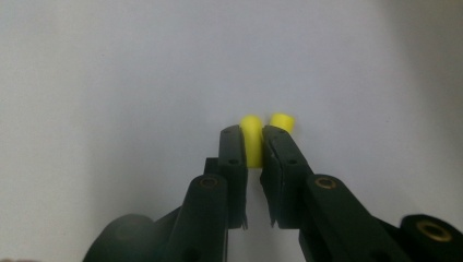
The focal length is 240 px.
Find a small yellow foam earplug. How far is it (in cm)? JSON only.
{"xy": [251, 122], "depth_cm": 9.5}
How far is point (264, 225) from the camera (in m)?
0.12
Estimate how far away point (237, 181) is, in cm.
7.5
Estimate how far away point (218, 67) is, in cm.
14.0
